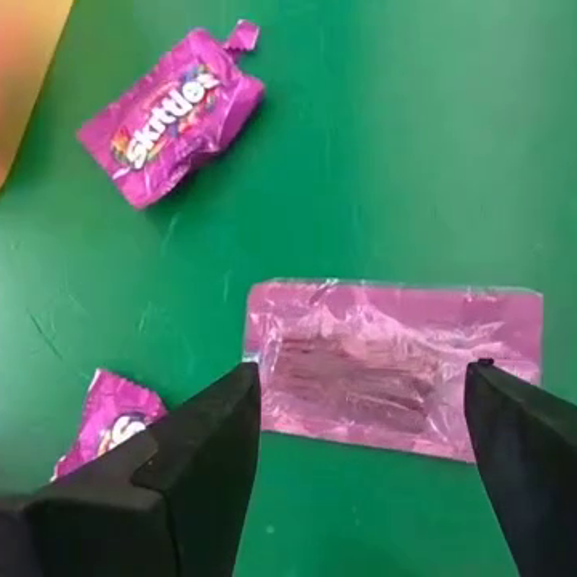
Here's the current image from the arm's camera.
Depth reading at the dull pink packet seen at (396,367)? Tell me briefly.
Approximately 19.4 centimeters.

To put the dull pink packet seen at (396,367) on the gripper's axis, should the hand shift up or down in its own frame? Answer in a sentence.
It's down in the gripper's frame.

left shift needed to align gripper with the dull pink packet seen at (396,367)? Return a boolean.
false

